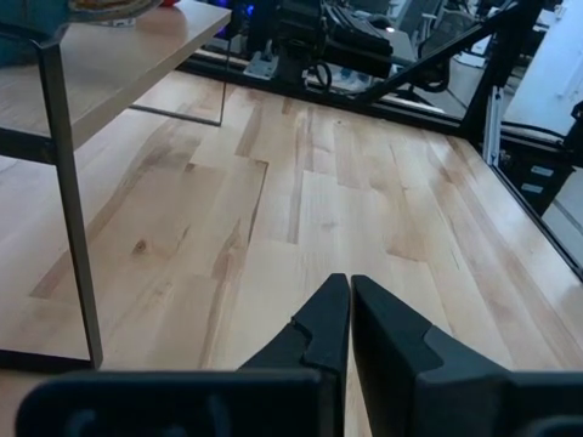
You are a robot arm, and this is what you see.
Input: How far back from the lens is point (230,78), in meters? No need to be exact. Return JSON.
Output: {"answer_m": 0.75}
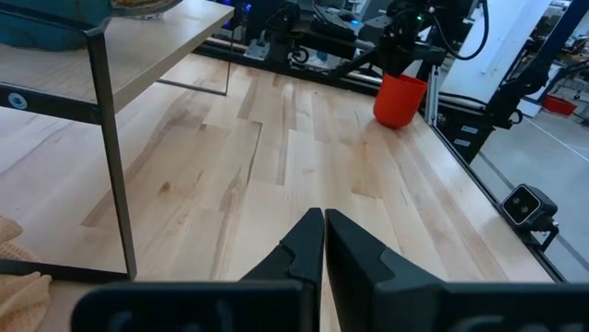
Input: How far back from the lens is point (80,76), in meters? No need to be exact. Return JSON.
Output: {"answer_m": 0.17}
